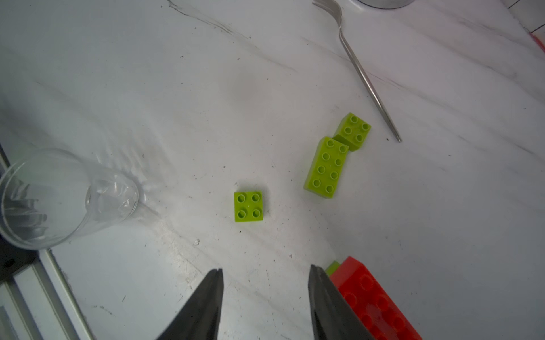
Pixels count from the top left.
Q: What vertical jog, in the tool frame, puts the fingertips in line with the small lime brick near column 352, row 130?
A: Up 1.0 inches.
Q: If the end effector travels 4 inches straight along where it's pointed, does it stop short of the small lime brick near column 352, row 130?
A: Yes.
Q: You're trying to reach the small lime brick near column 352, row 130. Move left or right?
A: Right.
